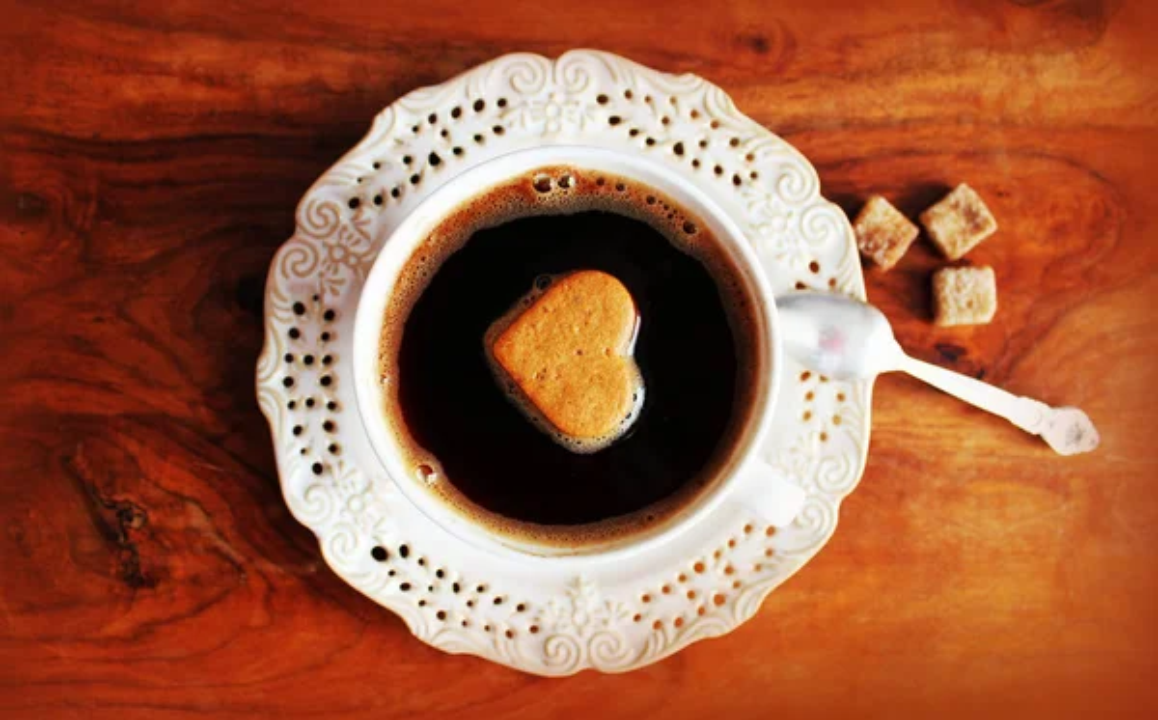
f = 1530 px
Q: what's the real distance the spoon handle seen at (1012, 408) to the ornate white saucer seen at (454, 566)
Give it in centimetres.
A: 14.9
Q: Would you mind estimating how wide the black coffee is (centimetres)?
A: 8.9
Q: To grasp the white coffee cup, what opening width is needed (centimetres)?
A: 9.7
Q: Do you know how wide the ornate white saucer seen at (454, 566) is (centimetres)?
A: 15.0
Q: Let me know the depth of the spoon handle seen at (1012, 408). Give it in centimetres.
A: 39.6
